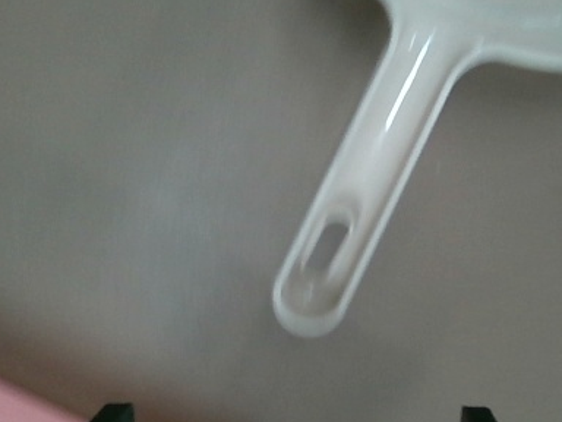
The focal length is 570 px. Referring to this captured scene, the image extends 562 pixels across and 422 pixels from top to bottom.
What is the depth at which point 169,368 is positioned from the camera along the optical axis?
1.186ft

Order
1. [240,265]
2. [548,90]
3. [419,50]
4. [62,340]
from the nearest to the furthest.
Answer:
1. [419,50]
2. [548,90]
3. [240,265]
4. [62,340]

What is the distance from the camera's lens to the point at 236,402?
14.41 inches

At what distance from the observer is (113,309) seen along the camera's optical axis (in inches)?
13.77

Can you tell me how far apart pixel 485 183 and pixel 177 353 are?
21.0cm

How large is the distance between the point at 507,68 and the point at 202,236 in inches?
7.24

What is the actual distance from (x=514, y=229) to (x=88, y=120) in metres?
0.23

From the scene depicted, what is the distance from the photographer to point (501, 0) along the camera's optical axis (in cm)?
25.2

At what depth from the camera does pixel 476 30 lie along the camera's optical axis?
24.2 centimetres

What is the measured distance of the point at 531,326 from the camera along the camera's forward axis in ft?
1.05

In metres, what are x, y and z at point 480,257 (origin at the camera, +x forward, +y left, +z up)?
(0.309, -0.112, -0.026)

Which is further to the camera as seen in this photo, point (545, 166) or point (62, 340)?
point (62, 340)

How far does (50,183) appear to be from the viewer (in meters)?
0.32

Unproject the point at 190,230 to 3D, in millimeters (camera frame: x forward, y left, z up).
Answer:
(324, 50, -11)

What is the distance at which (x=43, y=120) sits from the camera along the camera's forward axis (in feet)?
1.02

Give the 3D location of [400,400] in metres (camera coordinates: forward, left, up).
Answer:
(0.351, -0.076, -0.120)

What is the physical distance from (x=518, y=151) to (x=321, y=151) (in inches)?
4.04

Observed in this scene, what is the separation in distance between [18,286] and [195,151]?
14.2cm

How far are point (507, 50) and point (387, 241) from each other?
0.12 m

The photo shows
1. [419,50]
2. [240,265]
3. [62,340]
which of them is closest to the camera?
[419,50]

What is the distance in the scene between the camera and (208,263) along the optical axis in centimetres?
33.0

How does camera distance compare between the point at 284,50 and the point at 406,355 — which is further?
the point at 406,355

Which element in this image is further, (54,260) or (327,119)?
(54,260)
